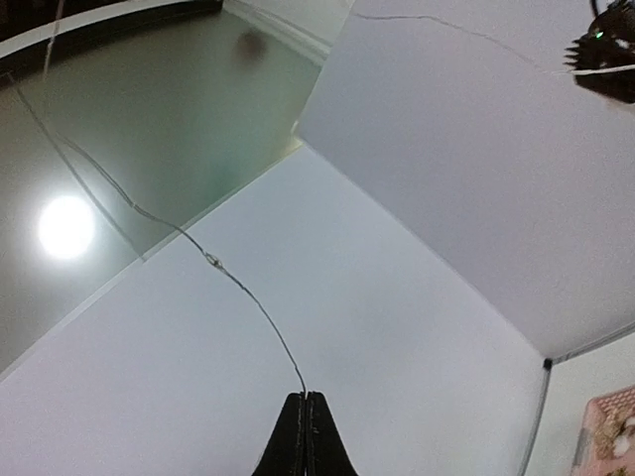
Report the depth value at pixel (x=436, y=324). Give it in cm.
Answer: 52.1 cm.
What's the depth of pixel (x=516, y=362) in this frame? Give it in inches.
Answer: 21.5 in.
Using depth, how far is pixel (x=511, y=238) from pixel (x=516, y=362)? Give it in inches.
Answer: 10.1 in.
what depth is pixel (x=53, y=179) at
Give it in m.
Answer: 0.416 m.
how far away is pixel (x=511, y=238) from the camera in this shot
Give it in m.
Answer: 0.508 m.
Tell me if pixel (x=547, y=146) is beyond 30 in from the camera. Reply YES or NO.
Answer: NO.
